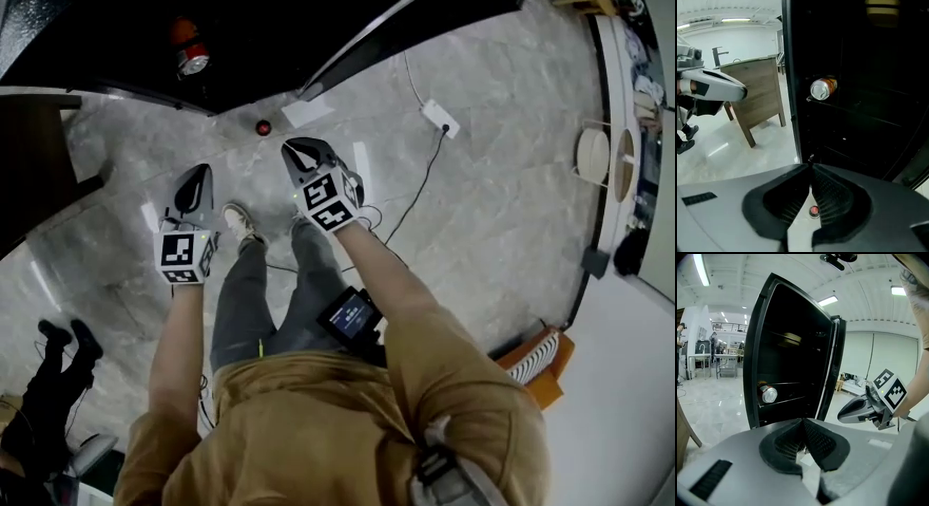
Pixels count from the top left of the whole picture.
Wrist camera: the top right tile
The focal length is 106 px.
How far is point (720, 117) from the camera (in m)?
1.447
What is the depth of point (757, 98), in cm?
85.5
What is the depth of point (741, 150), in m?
0.888
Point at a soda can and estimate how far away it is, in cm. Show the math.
Position in the image: (822, 88)
Endpoints: (823, 78), (823, 100)
Span in pixels = 100 - 78 = 22 px
Real span ≈ 6.4 cm
Distance = focal length * real span / span in pixels = 106 * 6.4 / 22 = 30.8 cm
